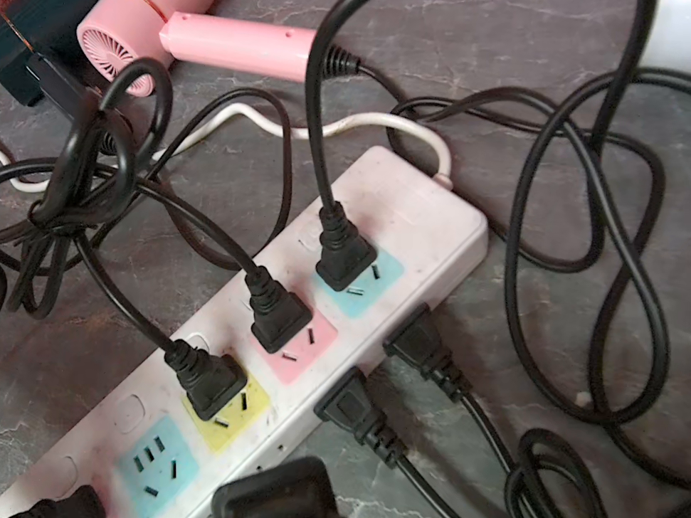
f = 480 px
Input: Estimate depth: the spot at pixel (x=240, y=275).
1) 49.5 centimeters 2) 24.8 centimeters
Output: 2
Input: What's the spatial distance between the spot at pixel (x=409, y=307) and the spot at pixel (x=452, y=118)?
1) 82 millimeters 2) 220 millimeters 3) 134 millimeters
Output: 3
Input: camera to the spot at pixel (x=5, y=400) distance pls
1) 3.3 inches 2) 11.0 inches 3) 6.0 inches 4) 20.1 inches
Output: 2
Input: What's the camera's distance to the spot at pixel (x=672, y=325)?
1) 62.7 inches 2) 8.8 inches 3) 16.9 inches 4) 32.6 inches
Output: 2
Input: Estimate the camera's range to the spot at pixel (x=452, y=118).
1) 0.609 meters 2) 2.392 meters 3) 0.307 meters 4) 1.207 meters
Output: 3
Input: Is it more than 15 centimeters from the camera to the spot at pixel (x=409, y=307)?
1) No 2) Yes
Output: 2
